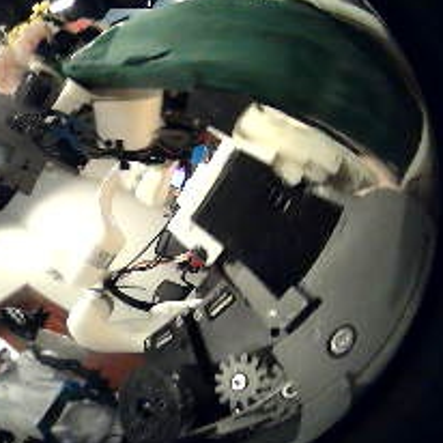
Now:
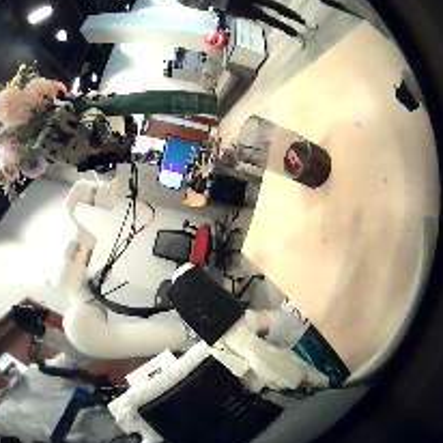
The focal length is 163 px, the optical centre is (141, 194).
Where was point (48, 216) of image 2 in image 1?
[55, 204]
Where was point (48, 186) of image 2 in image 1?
[57, 175]
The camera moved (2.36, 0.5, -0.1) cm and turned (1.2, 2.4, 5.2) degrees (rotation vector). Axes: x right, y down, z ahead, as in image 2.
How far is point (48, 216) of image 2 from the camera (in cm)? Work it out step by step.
Match in image 1: (55, 204)
Lens distortion: too large to triangulate
Estimated depth ≈ 231.2 cm
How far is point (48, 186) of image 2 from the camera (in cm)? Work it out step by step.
Match in image 1: (57, 175)
Lens distortion: too large to triangulate
Estimated depth ≈ 280.1 cm
